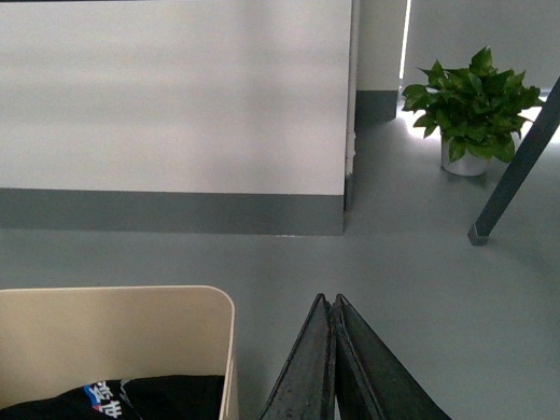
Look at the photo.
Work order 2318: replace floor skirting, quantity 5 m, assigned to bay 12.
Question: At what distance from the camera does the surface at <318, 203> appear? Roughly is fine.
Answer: About 102 centimetres.

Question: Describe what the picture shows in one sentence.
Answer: A dark gripper points out over a smooth grey floor, with a cream bin holding black fabric at the lower left, a white wall with a grey base behind it, and a potted green plant at the upper right.

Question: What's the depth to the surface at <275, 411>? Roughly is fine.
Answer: Depth: 7 centimetres.

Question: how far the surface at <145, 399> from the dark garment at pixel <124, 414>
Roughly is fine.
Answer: Approximately 3 centimetres.

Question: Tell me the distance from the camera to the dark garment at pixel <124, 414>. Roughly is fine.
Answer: Approximately 60 centimetres.

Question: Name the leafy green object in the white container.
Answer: A potted plant

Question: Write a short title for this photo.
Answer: Gripper above a grey floor

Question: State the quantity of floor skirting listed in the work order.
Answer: 5 m

